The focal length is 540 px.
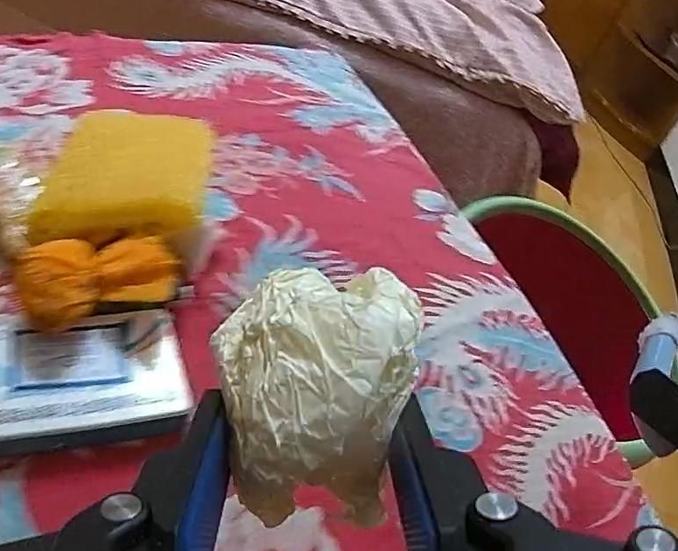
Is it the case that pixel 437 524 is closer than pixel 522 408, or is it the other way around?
pixel 437 524

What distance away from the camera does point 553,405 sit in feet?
0.93

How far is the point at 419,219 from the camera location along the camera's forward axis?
352 mm

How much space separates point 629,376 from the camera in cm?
43.9

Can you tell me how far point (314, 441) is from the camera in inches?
3.82

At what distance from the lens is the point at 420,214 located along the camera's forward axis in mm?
355

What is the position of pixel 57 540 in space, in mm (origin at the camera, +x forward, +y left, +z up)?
(63, 40, -38)

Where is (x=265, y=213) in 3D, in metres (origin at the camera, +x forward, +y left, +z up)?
(0.307, 0.042, 0.035)

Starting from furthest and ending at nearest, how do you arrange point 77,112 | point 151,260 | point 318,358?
point 77,112 > point 151,260 > point 318,358

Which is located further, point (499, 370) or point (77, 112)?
point (77, 112)

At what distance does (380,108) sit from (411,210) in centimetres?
12.6

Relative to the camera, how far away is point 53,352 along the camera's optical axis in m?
0.19

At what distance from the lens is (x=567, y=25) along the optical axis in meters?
2.50

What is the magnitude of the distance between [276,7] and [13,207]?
665 millimetres

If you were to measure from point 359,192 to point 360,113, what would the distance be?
10.3 cm

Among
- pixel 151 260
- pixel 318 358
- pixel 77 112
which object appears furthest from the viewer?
pixel 77 112

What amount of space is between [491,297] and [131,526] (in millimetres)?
284

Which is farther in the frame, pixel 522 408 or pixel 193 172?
pixel 522 408

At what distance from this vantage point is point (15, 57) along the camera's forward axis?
33.0 centimetres

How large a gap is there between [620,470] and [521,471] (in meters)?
0.07

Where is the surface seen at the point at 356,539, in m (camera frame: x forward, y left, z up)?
(0.201, -0.008, -0.107)

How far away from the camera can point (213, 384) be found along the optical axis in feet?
0.74

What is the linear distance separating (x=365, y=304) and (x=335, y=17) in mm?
770
